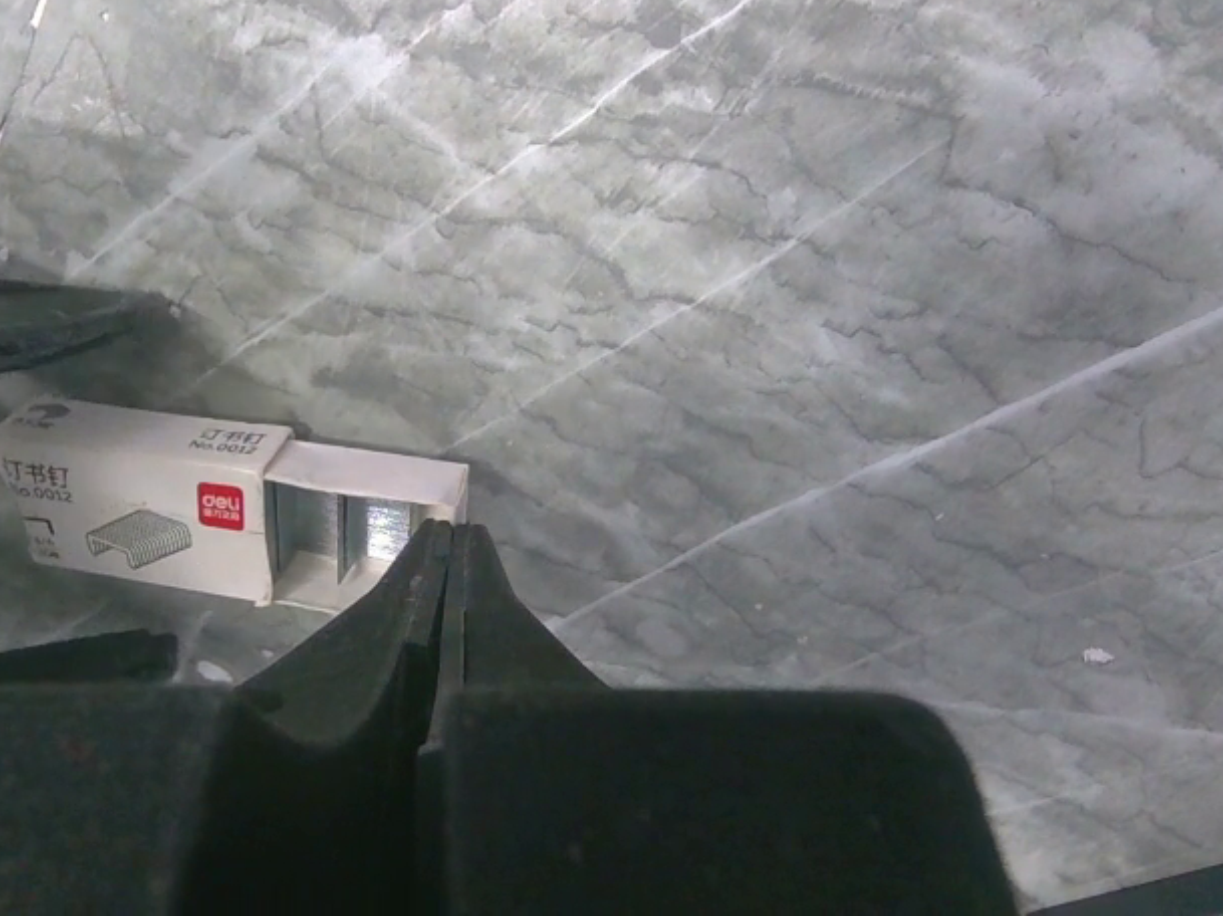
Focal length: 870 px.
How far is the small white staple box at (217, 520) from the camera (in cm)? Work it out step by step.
True size: about 3.2 cm
Endpoints: (204, 591), (236, 422)
Apparent size = sqrt((236 - 204)^2 + (591 - 422)^2) = 172 px
Distance = focal length * true size / apparent size = 870 * 3.2 / 172 = 16.2 cm
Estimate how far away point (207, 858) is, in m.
0.033
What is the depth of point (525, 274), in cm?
14.5
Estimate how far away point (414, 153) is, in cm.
14.1
